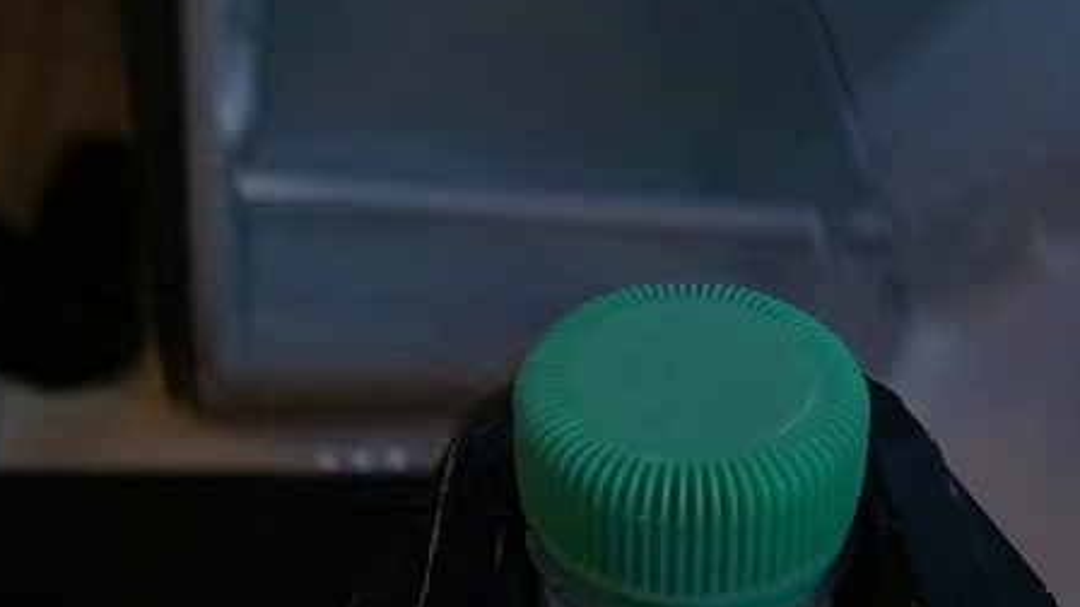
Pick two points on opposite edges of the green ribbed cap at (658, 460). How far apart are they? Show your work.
Physical size ~ 2.6 cm
Edge pixels: (517, 460), (864, 460)
Size in the image = 864 - 517 = 347 px
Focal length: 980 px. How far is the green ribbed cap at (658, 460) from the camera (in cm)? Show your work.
Depth = focal length * physical size / size in the image = 980 * 2.6 / 347 = 7.3 cm
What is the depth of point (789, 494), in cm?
6.7
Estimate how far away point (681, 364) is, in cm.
7.6
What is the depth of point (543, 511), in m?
0.072
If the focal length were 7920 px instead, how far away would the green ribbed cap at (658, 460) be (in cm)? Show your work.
Depth = focal length * physical size / size in the image = 7920 * 2.6 / 347 = 59.3 cm
